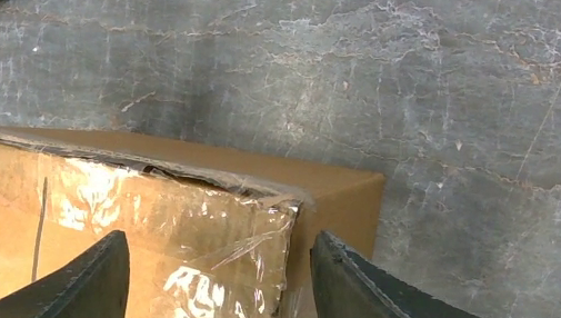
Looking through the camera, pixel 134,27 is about 0.36 m away.
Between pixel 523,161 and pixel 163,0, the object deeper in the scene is pixel 163,0.
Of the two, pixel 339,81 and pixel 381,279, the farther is pixel 339,81.
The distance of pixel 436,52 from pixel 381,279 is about 0.21 m.
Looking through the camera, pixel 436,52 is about 0.28 m away.
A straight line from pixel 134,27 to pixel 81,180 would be 0.21 m long.
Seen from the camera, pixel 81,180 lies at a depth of 0.17 m.
